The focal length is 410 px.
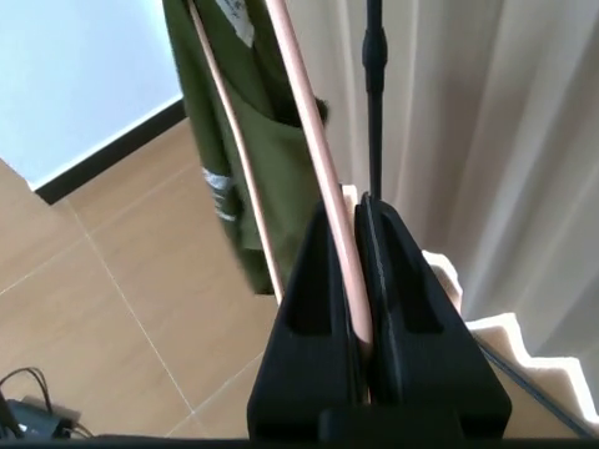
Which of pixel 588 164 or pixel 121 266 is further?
pixel 121 266

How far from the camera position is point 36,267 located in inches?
63.12

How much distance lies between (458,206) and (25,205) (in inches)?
70.75

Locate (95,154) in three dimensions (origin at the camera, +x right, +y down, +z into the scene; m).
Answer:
(-0.875, -0.305, 1.783)

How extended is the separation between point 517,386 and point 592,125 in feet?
2.476

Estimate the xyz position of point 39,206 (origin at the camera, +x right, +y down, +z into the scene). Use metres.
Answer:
(-1.115, -0.078, 1.787)

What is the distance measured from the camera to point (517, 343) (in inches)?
41.73

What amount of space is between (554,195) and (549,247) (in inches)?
5.34

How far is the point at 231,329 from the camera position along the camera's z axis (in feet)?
4.267

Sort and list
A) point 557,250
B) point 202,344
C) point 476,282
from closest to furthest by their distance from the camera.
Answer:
1. point 557,250
2. point 476,282
3. point 202,344

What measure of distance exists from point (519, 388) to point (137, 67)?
5.792 feet

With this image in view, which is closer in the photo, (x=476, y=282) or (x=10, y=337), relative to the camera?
(x=476, y=282)

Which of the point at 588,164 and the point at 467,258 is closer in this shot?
the point at 588,164

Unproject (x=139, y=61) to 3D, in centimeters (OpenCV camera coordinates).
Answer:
(-64.5, -66.1, 166.3)

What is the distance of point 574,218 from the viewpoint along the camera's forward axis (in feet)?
2.110

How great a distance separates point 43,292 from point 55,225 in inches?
12.16

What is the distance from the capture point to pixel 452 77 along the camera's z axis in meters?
0.688

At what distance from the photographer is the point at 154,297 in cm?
142.8

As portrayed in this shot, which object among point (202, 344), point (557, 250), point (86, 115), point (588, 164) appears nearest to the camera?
point (588, 164)

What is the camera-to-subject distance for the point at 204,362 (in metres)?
1.263

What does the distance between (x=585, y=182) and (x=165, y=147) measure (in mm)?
1638

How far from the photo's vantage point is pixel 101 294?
1475mm

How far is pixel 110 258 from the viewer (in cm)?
155.4
